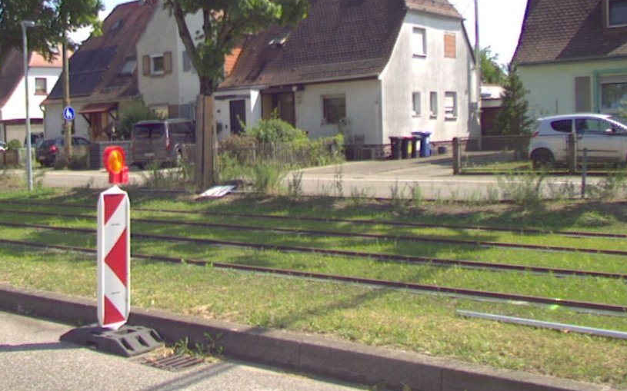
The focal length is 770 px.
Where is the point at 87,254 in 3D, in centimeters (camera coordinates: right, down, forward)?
(-308, 79, 1019)

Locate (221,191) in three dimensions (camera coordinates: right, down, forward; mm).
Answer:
(-2146, -75, 17698)

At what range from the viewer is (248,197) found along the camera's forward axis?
16356mm

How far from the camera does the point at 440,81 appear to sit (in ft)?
116

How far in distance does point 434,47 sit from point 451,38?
178cm

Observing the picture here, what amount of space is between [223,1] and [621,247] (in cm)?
1013

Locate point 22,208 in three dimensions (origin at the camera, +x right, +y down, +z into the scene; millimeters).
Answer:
(-6859, 338, 17421)

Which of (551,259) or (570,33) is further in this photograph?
(570,33)

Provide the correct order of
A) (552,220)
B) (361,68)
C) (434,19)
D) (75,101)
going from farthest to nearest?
(75,101) > (434,19) > (361,68) > (552,220)

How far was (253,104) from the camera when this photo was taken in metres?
33.4

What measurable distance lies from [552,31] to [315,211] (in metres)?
17.0

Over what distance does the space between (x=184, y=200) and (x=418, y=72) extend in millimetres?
18549

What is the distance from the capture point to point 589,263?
916cm

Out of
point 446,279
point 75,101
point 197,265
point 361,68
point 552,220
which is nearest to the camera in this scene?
point 446,279

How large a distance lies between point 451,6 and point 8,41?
2059 cm

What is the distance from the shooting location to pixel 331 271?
28.8 feet

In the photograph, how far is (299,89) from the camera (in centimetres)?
3333

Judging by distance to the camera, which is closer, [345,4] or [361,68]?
[361,68]

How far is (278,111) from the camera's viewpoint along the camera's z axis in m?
34.5

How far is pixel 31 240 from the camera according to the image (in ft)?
39.0

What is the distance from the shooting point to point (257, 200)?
1623 cm

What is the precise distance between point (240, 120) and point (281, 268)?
25.1 metres
